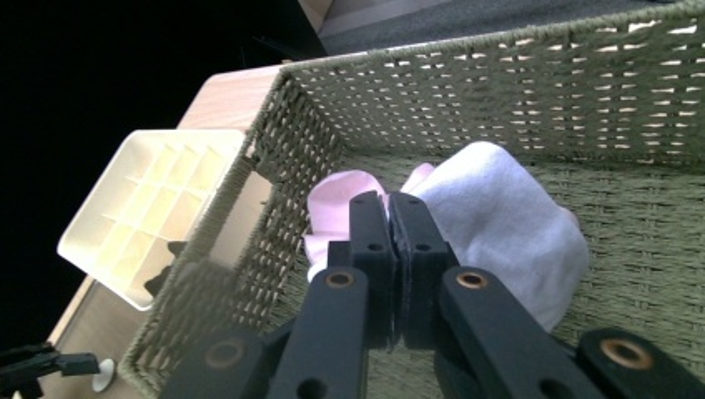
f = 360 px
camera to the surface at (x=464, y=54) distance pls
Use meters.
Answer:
0.220 m
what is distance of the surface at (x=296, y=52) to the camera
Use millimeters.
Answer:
1528 mm
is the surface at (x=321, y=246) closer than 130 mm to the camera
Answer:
no
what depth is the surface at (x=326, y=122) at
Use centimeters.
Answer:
35.9 cm
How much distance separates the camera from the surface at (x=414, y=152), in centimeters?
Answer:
34.3 cm
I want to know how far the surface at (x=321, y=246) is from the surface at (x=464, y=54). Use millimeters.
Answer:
183 mm
